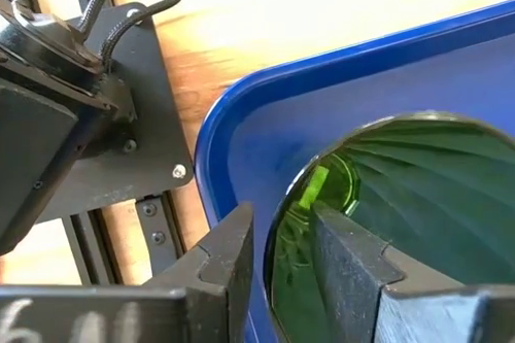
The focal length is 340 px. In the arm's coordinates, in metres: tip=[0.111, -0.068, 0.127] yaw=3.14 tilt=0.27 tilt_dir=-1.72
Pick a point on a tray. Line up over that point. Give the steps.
Tray: pixel (486, 64)
Going straight down, the gripper lands at: (261, 170)
Offset right in the picture ≈ 0.172 m
Offset up in the picture ≈ 0.080 m
Picture right, in the arm's axes = (cos(yaw), sin(yaw)) = (cos(3.14), sin(3.14)) = (-1.000, 0.002)
Picture up, in the arm's axes = (-sin(yaw), cos(yaw)) = (-0.002, -1.000)
Move = offset right × picture right + offset up × picture up = 0.172 × (-1.000, 0.002) + 0.080 × (-0.002, -1.000) = (-0.172, -0.080) m
Target = tip + move = (0.111, -0.068) + (-0.172, -0.080) = (-0.061, -0.148) m
Distance to move = √((-0.172)² + (-0.080)²) = 0.190 m
Lined up before moving (within 0.02 m)? 0.190 ≥ 0.02, so no
